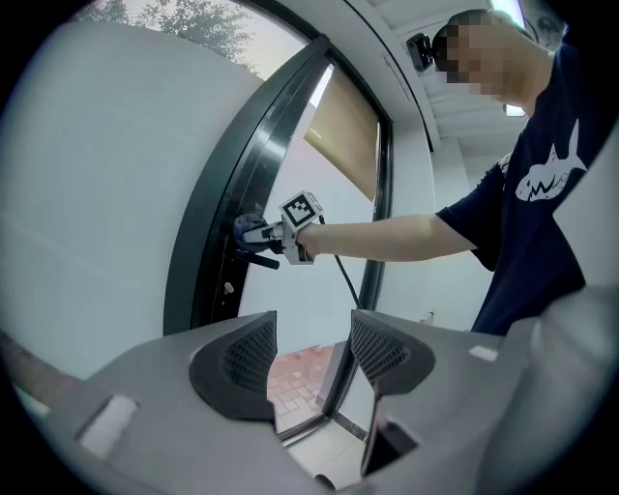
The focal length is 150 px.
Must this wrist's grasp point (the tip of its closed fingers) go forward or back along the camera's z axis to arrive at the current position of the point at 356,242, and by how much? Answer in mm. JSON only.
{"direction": "forward", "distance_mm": 185}

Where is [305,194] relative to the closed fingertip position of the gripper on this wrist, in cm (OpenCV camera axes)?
(-2.0, -15.8, 17.8)

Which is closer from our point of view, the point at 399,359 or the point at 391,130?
the point at 399,359

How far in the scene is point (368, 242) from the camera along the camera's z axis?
28.6 cm

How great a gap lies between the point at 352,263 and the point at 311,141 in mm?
597

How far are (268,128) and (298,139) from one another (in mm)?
150

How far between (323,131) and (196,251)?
653 millimetres

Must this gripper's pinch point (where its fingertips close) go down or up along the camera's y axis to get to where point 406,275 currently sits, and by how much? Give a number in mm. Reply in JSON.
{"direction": "down", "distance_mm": 123}

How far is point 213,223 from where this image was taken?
287 millimetres

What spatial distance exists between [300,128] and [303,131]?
16 mm

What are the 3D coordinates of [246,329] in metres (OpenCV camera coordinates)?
(-0.031, 0.040, 0.061)

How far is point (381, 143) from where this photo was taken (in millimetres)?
979

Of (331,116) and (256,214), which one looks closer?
(256,214)

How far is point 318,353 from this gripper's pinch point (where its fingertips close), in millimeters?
758

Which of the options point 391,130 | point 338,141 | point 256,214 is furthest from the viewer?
point 391,130

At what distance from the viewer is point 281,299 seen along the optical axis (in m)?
0.475

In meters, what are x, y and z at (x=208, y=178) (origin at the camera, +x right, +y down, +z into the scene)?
(-0.223, -0.147, 0.263)

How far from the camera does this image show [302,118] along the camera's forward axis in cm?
47.0

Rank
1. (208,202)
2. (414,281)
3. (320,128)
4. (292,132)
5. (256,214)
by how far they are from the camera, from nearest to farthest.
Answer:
(208,202)
(256,214)
(292,132)
(320,128)
(414,281)

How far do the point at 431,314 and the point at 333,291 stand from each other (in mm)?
849

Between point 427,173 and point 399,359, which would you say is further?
point 427,173

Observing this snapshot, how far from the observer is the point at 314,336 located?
0.581m

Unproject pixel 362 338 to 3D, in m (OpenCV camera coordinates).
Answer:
(0.031, 0.057, 0.078)

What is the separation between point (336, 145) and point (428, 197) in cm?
69.8

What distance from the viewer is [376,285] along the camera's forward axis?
2.750 ft

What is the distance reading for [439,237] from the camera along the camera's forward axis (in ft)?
0.765

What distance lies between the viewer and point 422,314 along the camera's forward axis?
666 mm
